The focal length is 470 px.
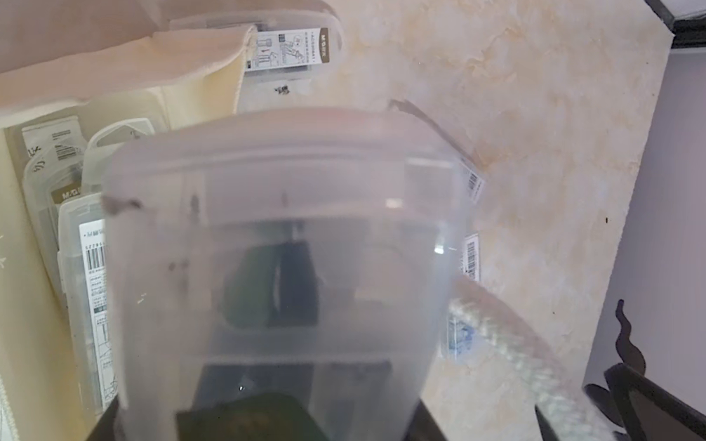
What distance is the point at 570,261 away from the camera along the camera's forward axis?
2.185 feet

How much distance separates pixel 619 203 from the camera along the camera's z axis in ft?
2.368

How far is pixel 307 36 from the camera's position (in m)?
0.331

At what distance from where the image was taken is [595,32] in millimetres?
611

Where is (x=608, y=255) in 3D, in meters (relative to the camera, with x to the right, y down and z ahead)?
(0.327, 0.036, 0.729)

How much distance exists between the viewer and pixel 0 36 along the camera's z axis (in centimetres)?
21.8

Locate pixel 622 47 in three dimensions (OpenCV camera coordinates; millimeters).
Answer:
(328, -209, 658)

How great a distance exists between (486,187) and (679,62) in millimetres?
449

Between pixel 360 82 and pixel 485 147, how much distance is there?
0.177 meters

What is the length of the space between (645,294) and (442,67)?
19.32 inches

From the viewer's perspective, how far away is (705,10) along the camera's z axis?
72.7 centimetres

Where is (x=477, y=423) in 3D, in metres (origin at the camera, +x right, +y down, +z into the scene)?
(0.126, 0.204, 0.594)

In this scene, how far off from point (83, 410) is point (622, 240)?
2.501 feet

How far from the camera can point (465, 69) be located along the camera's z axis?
1.555 feet

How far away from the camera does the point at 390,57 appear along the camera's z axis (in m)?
0.410

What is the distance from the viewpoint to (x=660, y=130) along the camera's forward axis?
0.779 metres

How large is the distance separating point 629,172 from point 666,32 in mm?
189
